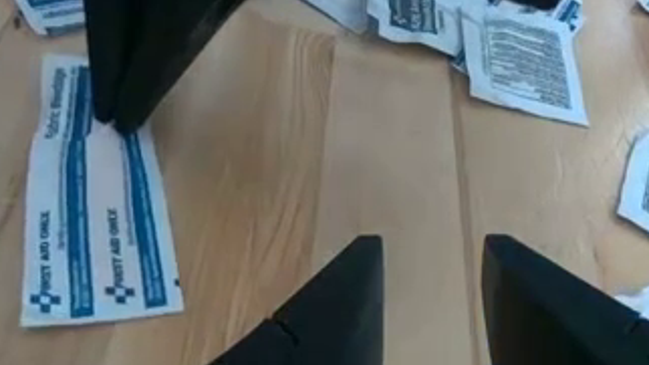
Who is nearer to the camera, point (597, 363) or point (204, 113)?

point (597, 363)

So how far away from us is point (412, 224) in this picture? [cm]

19.0 centimetres

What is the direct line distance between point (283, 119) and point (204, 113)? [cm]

2.4 centimetres

